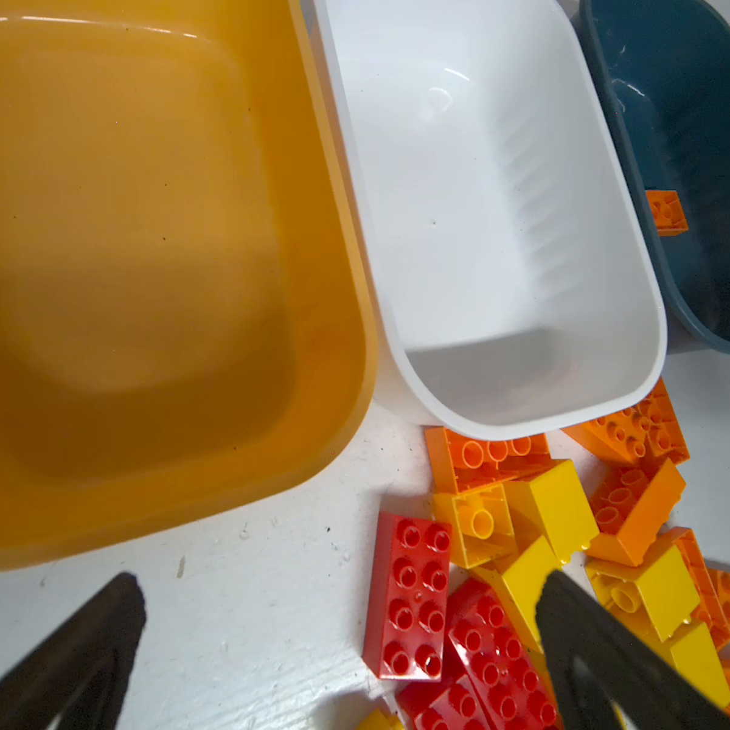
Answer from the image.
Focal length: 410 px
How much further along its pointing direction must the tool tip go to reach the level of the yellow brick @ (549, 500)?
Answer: 9 cm.
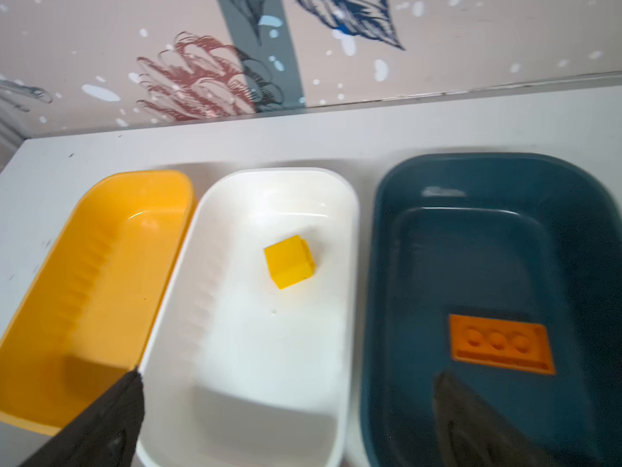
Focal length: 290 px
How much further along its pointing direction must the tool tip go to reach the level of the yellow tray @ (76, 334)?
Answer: 18 cm.
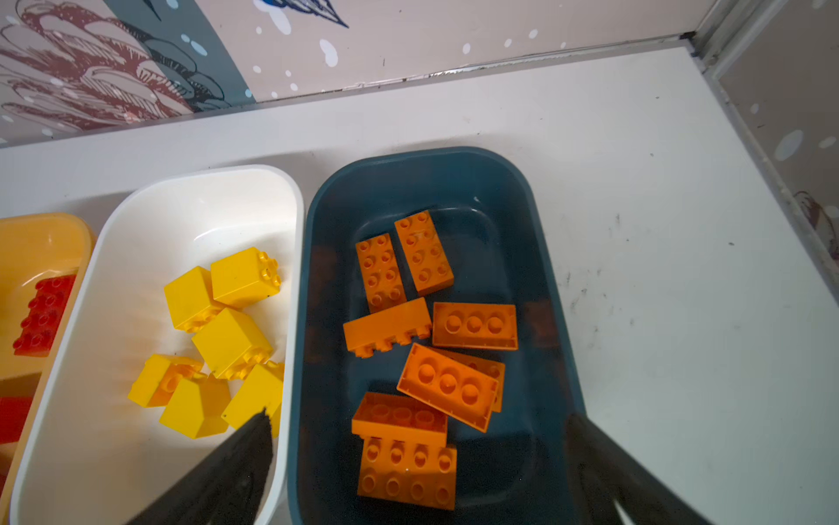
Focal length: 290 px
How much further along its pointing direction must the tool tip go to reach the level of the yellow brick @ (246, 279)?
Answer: 14 cm.
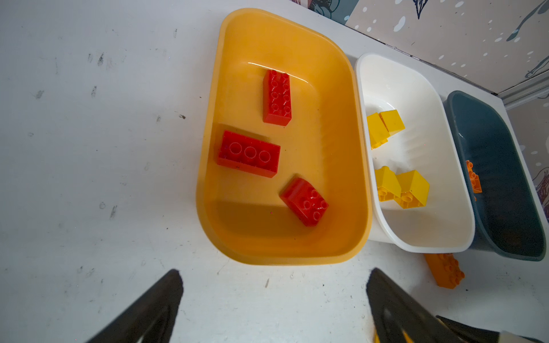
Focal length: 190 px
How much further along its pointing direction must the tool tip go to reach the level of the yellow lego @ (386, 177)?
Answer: 16 cm.
